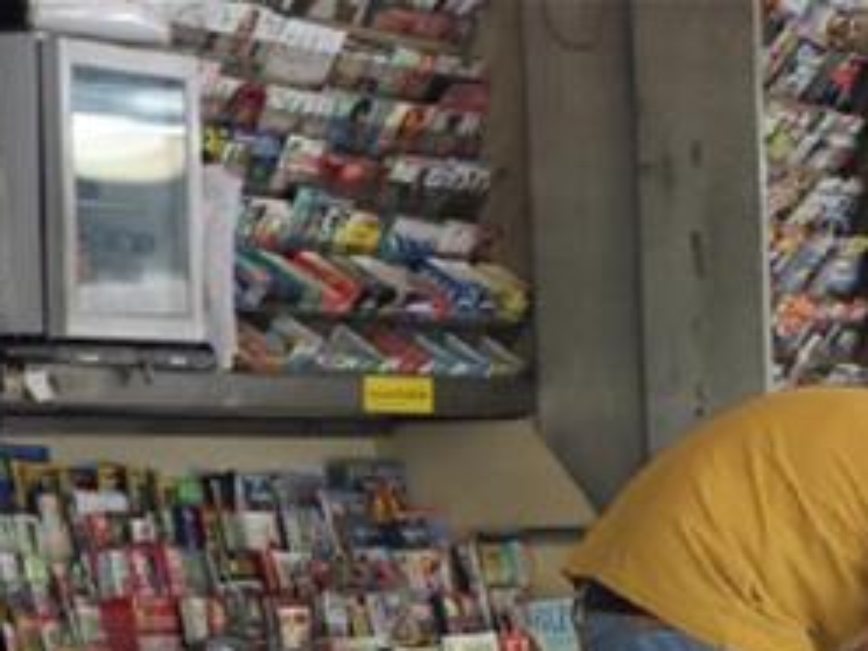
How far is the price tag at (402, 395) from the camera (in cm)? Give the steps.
Edge pixels: (360, 395), (436, 395)
True size ≈ 14.6 cm
Size in pixels = 436 - 360 = 76 px
Focal length ≈ 3510 px
Depth = focal length × true size / size in pixels = 3510 × 14.6 / 76 = 674.3 cm
